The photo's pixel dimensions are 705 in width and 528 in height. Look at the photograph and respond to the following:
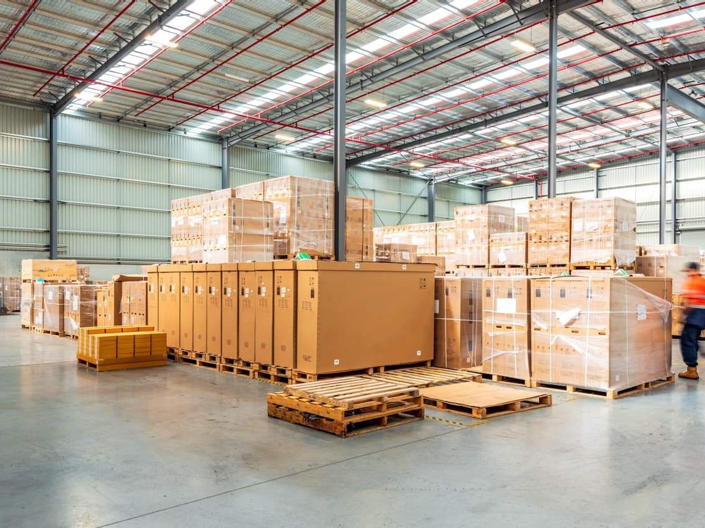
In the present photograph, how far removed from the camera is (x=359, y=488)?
343 cm

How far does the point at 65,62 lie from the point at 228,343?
12.1 meters

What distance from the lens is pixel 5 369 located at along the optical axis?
7.88 meters

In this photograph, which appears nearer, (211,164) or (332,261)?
(332,261)

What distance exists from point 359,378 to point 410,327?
1547 mm

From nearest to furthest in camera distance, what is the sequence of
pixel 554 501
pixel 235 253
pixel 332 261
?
1. pixel 554 501
2. pixel 332 261
3. pixel 235 253

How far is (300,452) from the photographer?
4.15 m

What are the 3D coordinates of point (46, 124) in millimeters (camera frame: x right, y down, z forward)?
(-10565, -4811, 19364)

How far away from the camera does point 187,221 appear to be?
8910mm

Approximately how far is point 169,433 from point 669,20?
13.5m

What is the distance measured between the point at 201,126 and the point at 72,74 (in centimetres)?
560

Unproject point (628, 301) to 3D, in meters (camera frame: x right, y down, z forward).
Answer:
(3.10, 0.42, 6.48)

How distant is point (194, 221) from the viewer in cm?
874

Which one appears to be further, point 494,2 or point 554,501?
point 494,2

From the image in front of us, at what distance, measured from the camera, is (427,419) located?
17.1 ft

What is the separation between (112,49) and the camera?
1499 cm

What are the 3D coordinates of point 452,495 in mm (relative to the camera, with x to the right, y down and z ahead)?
(584, 1353, 3341)

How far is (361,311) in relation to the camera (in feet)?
22.7

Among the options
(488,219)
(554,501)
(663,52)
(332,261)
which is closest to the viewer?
(554,501)

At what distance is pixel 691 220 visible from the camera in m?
23.5

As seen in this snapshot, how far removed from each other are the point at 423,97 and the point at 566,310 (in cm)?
1296

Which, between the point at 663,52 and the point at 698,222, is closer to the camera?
the point at 663,52

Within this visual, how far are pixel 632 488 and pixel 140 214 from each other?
2077 cm
